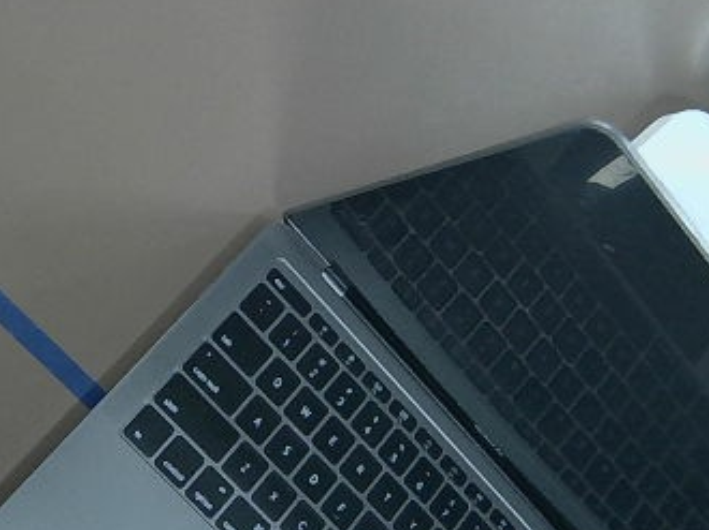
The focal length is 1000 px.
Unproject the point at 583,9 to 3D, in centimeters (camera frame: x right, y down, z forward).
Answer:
(12.7, -14.4, 57.8)

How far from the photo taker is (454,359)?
424 millimetres

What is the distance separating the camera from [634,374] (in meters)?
0.35

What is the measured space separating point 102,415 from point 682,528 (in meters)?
0.24

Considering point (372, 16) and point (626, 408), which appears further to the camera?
point (372, 16)

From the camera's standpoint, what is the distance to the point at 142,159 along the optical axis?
44.5 centimetres

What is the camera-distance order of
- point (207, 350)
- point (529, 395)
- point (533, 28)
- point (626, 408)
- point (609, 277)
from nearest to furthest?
point (609, 277) < point (626, 408) < point (529, 395) < point (207, 350) < point (533, 28)

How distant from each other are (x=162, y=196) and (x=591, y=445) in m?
0.21

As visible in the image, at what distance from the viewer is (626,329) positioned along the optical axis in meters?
0.33

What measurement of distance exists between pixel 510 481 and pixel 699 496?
13.0 cm

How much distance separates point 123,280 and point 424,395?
0.15 m

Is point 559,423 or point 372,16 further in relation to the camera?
point 372,16

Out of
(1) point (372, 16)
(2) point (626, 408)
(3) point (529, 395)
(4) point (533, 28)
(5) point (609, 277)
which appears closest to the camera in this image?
(5) point (609, 277)

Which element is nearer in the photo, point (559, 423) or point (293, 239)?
point (559, 423)

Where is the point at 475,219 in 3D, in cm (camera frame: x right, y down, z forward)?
(4.0, -1.5, 34.2)

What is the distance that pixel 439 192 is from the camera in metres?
0.35

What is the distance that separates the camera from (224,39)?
1.544 ft

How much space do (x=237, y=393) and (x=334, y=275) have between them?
6.9cm

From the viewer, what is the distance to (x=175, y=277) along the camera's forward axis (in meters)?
0.45

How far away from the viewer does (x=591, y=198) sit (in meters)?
0.30

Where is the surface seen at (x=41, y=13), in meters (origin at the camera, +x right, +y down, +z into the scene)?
(-0.139, -0.112, 0.430)

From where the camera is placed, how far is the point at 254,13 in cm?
48.0

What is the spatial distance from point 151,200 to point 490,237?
6.76 inches
